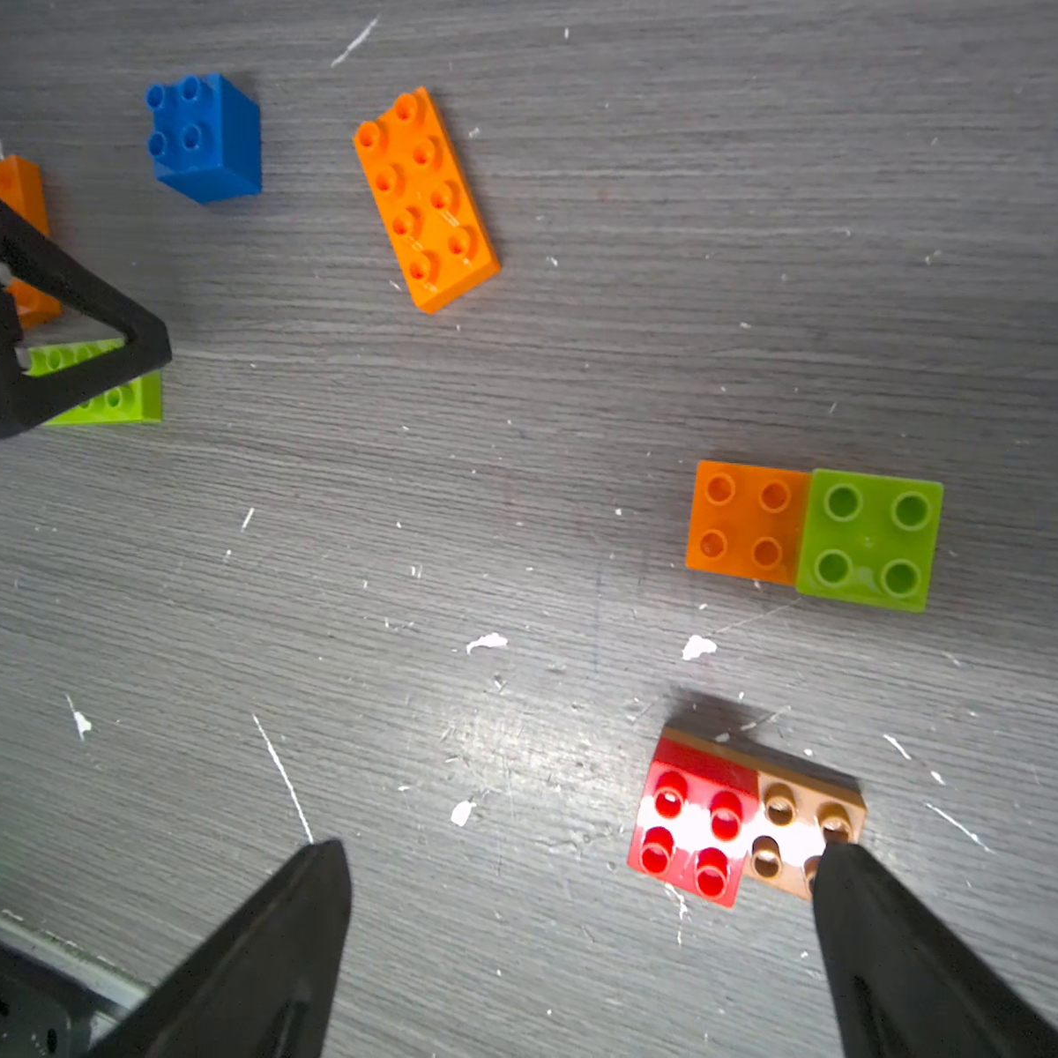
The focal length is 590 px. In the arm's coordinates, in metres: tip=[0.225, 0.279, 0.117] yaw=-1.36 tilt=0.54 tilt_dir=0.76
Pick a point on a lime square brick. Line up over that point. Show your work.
Lime square brick: pixel (873, 519)
Spot straight below the gripper: (698, 693)
Offset right in the image ≈ 0.048 m
Offset up in the image ≈ 0.053 m
Image right, in the arm's axes = (cos(yaw), sin(yaw)) = (cos(-1.36), sin(-1.36)) = (0.209, -0.978)
Image up, in the arm's axes = (-sin(yaw), cos(yaw)) = (0.978, 0.209)
Move = offset right * image right + offset up * image up = 0.048 * (0.209, -0.978) + 0.053 * (0.978, 0.209) = (0.062, -0.036) m
Goal = tip + move = (0.225, 0.279) + (0.062, -0.036) = (0.287, 0.243) m
Length of the move = sqrt(0.062^2 + (-0.036)^2) = 0.072 m
Lined up before moving (within 0.02 m)? 0.072 >= 0.02, so no
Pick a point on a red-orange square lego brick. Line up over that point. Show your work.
Red-orange square lego brick: pixel (749, 501)
Spot straight below the gripper: (698, 693)
Offset right in the image ≈ 0.016 m
Offset up in the image ≈ 0.058 m
Image right, in the arm's axes = (cos(yaw), sin(yaw)) = (cos(-1.36), sin(-1.36)) = (0.209, -0.978)
Image up, in the arm's axes = (-sin(yaw), cos(yaw)) = (0.978, 0.209)
Move = offset right * image right + offset up * image up = 0.016 * (0.209, -0.978) + 0.058 * (0.978, 0.209) = (0.060, -0.004) m
Goal = tip + move = (0.225, 0.279) + (0.060, -0.004) = (0.285, 0.275) m
Length of the move = sqrt(0.060^2 + (-0.004)^2) = 0.060 m
Lined up before moving (within 0.02 m)? 0.060 >= 0.02, so no
